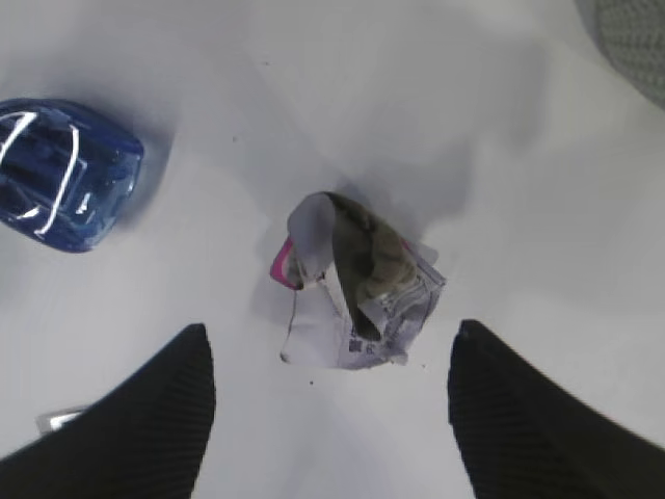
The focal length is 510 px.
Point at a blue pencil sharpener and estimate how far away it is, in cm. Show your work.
Position in the image: (70, 163)
Edges: (71, 102), (71, 252)
Span in the image = 252 − 102 = 150 px
Actual span ≈ 4.1 cm
Distance = focal length × actual span / span in the image = 510 × 4.1 / 150 = 13.9 cm
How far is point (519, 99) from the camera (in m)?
0.15
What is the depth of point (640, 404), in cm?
18.2
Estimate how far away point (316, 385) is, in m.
0.17
